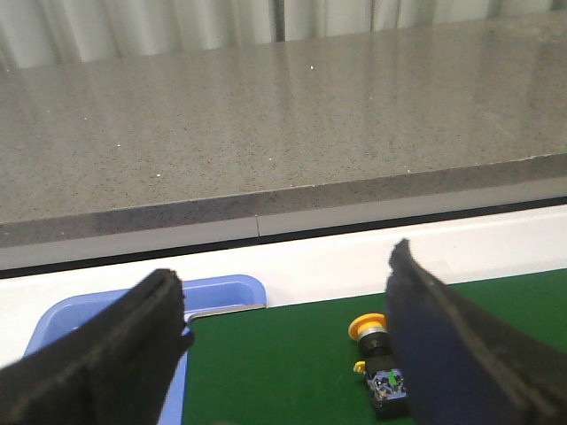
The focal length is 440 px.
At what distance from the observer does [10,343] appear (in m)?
0.502

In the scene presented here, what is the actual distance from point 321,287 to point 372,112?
12.86 inches

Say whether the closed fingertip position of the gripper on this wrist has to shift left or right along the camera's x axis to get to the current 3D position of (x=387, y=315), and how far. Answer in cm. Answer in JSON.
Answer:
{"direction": "right", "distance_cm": 2.8}

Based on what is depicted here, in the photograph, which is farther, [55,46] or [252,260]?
[55,46]

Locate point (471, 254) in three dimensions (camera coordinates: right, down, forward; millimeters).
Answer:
(245, 78, 574)

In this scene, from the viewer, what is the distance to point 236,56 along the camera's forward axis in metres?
1.002

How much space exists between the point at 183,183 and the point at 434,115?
40.6cm

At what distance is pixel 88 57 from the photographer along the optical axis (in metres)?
1.034

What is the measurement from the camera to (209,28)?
102.7cm

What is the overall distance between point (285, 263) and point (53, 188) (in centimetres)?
33.1

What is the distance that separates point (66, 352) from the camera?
0.070 meters

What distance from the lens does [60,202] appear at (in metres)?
0.569

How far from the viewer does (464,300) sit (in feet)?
0.295

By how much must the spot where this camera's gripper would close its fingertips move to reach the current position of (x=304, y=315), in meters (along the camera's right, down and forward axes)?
(0.020, 0.086, 0.313)

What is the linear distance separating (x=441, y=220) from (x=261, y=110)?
0.349m

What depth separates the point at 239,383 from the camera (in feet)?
1.234

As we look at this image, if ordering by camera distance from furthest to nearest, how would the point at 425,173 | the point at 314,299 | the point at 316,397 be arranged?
the point at 425,173 > the point at 314,299 > the point at 316,397

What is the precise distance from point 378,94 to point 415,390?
734 mm

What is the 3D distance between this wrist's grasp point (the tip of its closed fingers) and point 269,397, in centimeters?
28.5

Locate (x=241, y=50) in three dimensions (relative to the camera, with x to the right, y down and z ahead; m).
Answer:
(-0.101, -0.342, 1.035)

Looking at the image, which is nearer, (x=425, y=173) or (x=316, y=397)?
(x=316, y=397)

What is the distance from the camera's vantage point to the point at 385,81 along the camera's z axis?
82.9 centimetres

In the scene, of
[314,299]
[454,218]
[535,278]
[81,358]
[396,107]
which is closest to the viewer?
[81,358]

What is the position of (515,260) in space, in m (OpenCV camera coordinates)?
(0.294, 0.084, 0.560)

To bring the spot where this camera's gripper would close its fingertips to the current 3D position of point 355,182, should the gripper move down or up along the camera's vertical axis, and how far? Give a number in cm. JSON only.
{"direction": "up", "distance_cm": 4.9}

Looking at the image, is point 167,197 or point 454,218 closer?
point 167,197

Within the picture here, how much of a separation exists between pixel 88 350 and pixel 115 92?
34.83 inches
